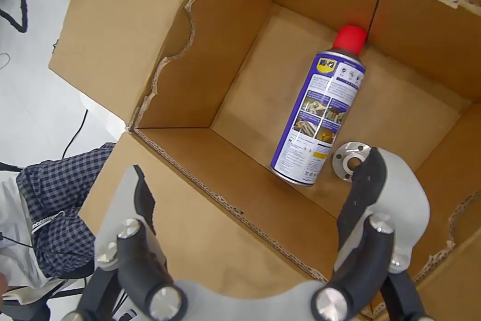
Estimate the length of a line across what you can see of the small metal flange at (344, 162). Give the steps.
Physical span ~ 5.5 cm
Edges: (336, 175), (360, 142)
Span in the image = sqrt((360 - 336)**2 + (175 - 142)**2) = 41 px
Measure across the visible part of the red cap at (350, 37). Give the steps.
Physical span ~ 3.3 cm
Edges: (337, 34), (364, 42)
Span in the image = sqrt((364 - 337)**2 + (42 - 34)**2) = 28 px
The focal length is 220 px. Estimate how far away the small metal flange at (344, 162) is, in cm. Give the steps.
Depth = focal length * physical span / span in the image = 220 * 5.5 / 41 = 29.5 cm
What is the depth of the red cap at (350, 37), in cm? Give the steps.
Depth = focal length * physical span / span in the image = 220 * 3.3 / 28 = 25.9 cm
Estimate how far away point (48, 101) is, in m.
1.449
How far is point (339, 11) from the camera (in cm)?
23.8
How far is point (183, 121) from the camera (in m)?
0.309
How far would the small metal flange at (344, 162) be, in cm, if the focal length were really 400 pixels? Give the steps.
Depth = focal length * physical span / span in the image = 400 * 5.5 / 41 = 53.7 cm
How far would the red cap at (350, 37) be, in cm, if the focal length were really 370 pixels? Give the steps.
Depth = focal length * physical span / span in the image = 370 * 3.3 / 28 = 43.6 cm
